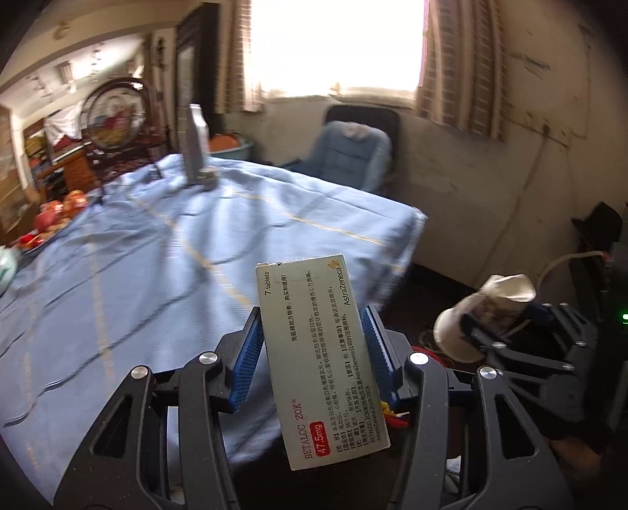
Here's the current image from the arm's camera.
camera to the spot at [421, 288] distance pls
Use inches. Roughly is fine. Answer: Somewhere near 49 inches.
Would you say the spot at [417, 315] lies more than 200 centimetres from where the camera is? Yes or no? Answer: no
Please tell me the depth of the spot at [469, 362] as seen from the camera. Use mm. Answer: It's 171 millimetres away.
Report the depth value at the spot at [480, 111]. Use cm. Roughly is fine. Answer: 59 centimetres or so.
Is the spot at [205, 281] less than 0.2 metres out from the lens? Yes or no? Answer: no
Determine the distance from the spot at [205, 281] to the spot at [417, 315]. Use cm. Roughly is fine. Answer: Around 111 centimetres.
